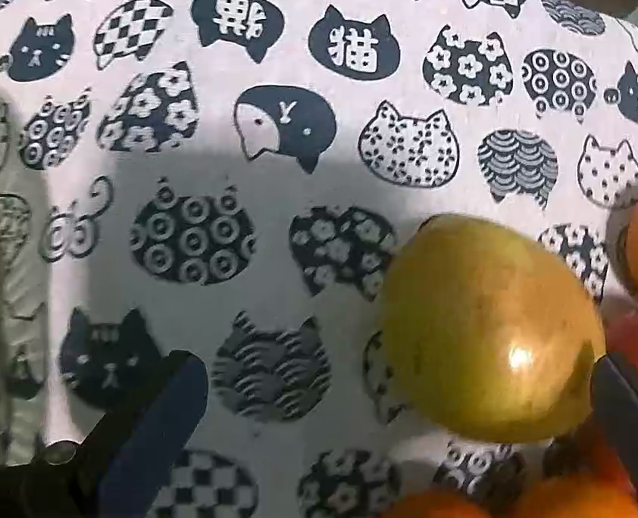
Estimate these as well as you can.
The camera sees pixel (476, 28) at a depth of 181 millimetres.
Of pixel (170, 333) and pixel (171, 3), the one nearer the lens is pixel (170, 333).
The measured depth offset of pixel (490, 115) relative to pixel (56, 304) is 41 millimetres.
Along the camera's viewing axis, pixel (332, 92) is 174 millimetres out.
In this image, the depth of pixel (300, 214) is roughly 164 millimetres.
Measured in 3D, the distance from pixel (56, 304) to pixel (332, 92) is 130 millimetres.
